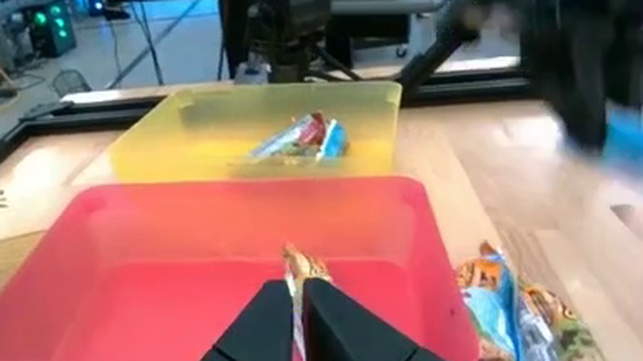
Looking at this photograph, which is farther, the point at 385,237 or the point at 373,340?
the point at 385,237

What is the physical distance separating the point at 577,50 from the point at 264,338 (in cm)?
32.1

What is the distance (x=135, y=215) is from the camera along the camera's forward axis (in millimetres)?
405

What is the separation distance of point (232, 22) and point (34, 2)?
3.54 metres

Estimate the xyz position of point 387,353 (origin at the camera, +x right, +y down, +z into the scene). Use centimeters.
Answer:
(0.9, 2.3, 7.4)

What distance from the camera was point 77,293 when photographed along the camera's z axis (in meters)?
0.37

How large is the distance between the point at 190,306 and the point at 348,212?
133mm

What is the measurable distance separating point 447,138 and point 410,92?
0.11 meters

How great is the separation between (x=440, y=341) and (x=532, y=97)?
0.47 m

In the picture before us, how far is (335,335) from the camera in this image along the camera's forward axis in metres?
0.08

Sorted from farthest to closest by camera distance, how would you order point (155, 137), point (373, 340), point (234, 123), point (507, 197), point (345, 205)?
point (234, 123), point (155, 137), point (507, 197), point (345, 205), point (373, 340)

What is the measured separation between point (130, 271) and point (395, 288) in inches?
8.07

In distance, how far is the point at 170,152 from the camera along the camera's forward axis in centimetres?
56.6

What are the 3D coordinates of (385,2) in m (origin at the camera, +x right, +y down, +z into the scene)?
(0.102, -0.297, 0.937)

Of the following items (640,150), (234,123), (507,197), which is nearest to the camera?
(640,150)

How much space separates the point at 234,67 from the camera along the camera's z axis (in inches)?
41.47

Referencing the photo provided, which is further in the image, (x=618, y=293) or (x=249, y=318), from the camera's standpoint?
(x=618, y=293)

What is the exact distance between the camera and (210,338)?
1.140 feet

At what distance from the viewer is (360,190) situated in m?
0.39

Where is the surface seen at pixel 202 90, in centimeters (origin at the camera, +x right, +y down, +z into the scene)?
(-14.2, -10.7, 63.2)

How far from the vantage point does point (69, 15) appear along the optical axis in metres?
4.03

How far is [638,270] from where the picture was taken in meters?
0.40

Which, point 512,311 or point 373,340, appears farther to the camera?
point 512,311
